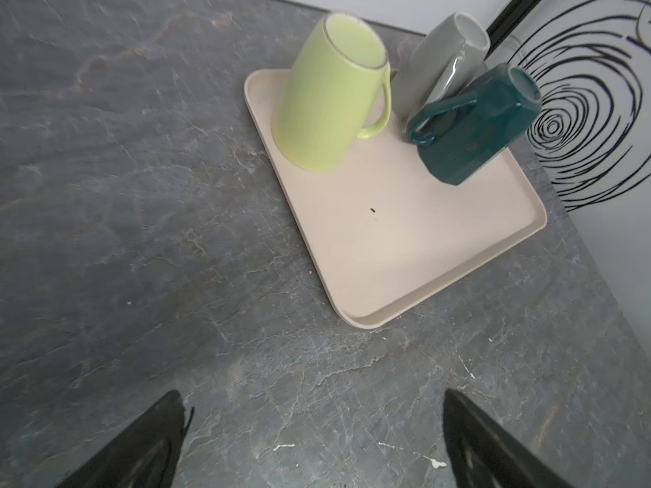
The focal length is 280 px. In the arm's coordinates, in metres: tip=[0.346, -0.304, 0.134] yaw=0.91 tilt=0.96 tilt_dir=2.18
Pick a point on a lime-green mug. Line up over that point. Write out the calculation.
Lime-green mug: at (329, 103)
Where the gripper would land: (248, 388)
Offset right in the picture ≈ 0.030 m
Offset up in the picture ≈ 0.193 m
Picture right, in the arm's axes = (cos(yaw), sin(yaw)) = (cos(0.91), sin(0.91)) = (0.614, 0.790)
Picture up, in the arm's axes = (-sin(yaw), cos(yaw)) = (-0.790, 0.614)
Move = offset right × picture right + offset up × picture up = 0.030 × (0.614, 0.790) + 0.193 × (-0.790, 0.614) = (-0.134, 0.142) m
Target = tip + move = (0.346, -0.304) + (-0.134, 0.142) = (0.212, -0.162) m
Distance to move = √((-0.134)² + 0.142²) = 0.195 m
Lined up before moving (within 0.02 m)? 0.195 ≥ 0.02, so no
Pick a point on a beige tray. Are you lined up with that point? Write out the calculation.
Beige tray: at (414, 250)
Where the gripper would land: (248, 388)
Offset right in the picture ≈ 0.165 m
Offset up in the picture ≈ 0.123 m
Picture right, in the arm's axes = (cos(yaw), sin(yaw)) = (cos(0.91), sin(0.91)) = (0.614, 0.790)
Picture up, in the arm's axes = (-sin(yaw), cos(yaw)) = (-0.790, 0.614)
Move = offset right × picture right + offset up × picture up = 0.165 × (0.614, 0.790) + 0.123 × (-0.790, 0.614) = (0.004, 0.206) m
Target = tip + move = (0.346, -0.304) + (0.004, 0.206) = (0.350, -0.098) m
Distance to move = √(0.004² + 0.206²) = 0.206 m
Lined up (within 0.02 m)? 0.206 ≥ 0.02, so no
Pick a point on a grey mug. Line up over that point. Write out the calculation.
Grey mug: at (436, 56)
Where the gripper would land: (248, 388)
Offset right in the picture ≈ 0.160 m
Offset up in the picture ≈ 0.309 m
Picture right, in the arm's axes = (cos(yaw), sin(yaw)) = (cos(0.91), sin(0.91)) = (0.614, 0.790)
Picture up, in the arm's axes = (-sin(yaw), cos(yaw)) = (-0.790, 0.614)
Move = offset right × picture right + offset up × picture up = 0.160 × (0.614, 0.790) + 0.309 × (-0.790, 0.614) = (-0.146, 0.316) m
Target = tip + move = (0.346, -0.304) + (-0.146, 0.316) = (0.200, 0.012) m
Distance to move = √((-0.146)² + 0.316²) = 0.348 m
Lined up before moving (within 0.02 m)? 0.348 ≥ 0.02, so no
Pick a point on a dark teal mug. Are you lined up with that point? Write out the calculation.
Dark teal mug: at (475, 126)
Where the gripper would land: (248, 388)
Offset right in the picture ≈ 0.205 m
Offset up in the picture ≈ 0.238 m
Picture right, in the arm's axes = (cos(yaw), sin(yaw)) = (cos(0.91), sin(0.91)) = (0.614, 0.790)
Picture up, in the arm's axes = (-sin(yaw), cos(yaw)) = (-0.790, 0.614)
Move = offset right × picture right + offset up × picture up = 0.205 × (0.614, 0.790) + 0.238 × (-0.790, 0.614) = (-0.062, 0.308) m
Target = tip + move = (0.346, -0.304) + (-0.062, 0.308) = (0.284, 0.004) m
Distance to move = √((-0.062)² + 0.308²) = 0.314 m
Lined up (within 0.02 m)? 0.314 ≥ 0.02, so no
